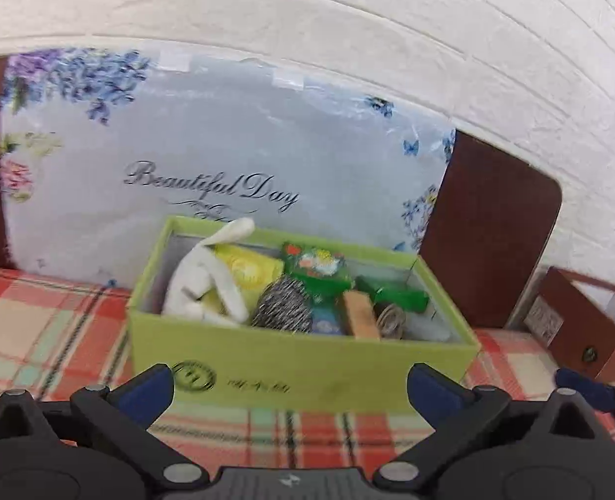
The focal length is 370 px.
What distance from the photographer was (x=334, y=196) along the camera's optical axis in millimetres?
372

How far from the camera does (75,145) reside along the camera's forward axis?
0.980 feet

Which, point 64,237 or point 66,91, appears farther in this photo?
point 64,237

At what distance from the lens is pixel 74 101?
0.281 meters

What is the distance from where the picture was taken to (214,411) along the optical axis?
0.866 feet

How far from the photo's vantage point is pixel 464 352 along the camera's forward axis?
274 mm

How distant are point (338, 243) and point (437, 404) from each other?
0.953 feet

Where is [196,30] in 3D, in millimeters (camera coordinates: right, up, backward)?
(-104, 214, -297)

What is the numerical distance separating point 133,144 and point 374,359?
11.32 inches

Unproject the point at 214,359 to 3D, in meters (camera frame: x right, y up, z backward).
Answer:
(-0.065, -0.076, -0.243)

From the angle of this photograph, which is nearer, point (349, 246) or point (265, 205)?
point (265, 205)

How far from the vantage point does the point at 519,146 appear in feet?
1.319

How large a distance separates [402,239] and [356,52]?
0.686 ft

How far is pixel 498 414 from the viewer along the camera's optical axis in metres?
0.078

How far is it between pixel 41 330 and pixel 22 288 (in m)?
0.081

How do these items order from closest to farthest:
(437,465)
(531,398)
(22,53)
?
(437,465), (22,53), (531,398)

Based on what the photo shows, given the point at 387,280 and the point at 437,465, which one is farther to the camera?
the point at 387,280

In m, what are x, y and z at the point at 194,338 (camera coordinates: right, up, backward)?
(-0.075, -0.059, -0.231)

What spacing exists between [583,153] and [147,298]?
0.587 metres

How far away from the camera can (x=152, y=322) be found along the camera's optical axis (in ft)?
0.723

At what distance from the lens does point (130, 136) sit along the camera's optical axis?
30.9cm

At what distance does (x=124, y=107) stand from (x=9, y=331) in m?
0.241

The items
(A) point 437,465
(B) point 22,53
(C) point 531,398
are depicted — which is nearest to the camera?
(A) point 437,465
